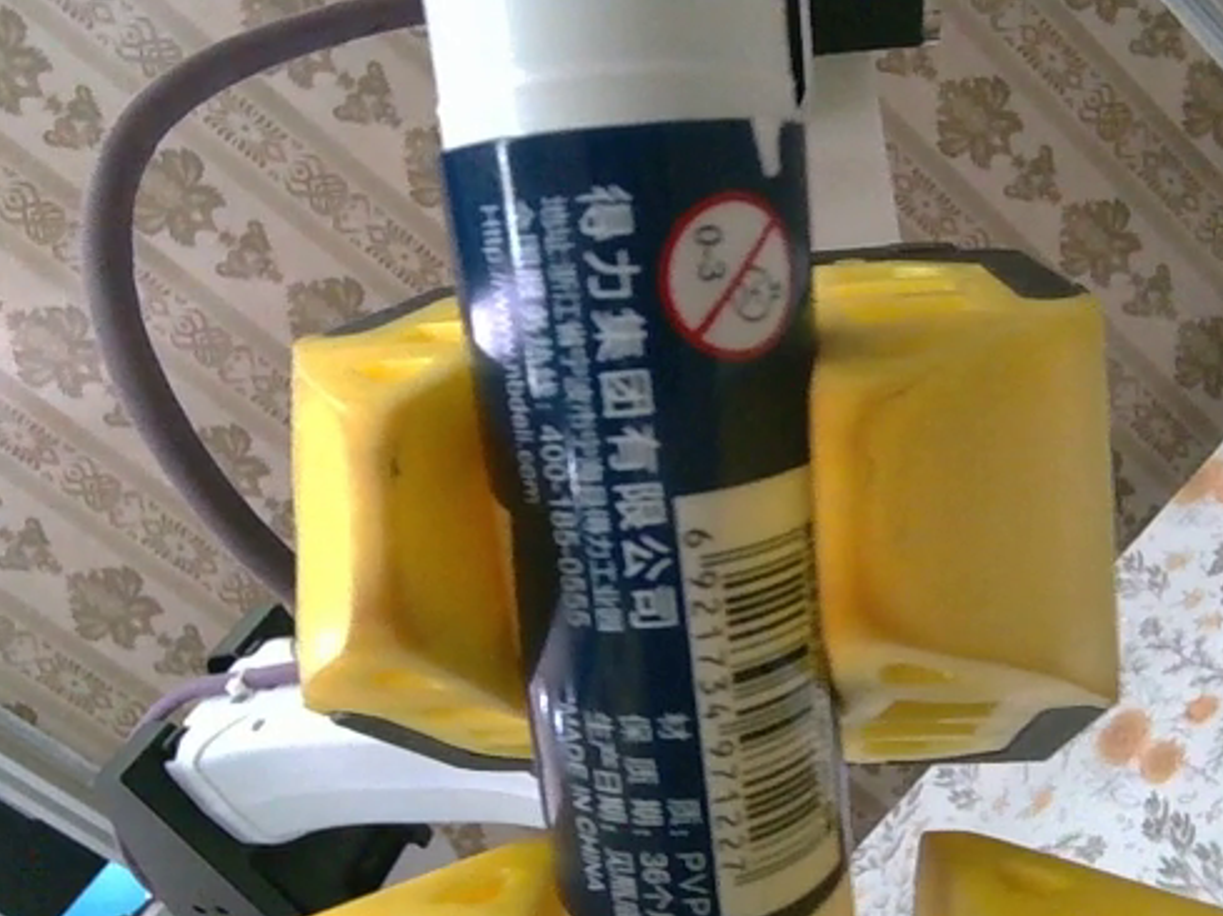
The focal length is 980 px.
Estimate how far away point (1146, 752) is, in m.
0.585
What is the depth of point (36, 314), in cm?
69.4
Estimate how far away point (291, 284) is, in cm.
71.0
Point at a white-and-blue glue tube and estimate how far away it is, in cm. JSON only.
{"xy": [621, 133], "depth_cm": 5.7}
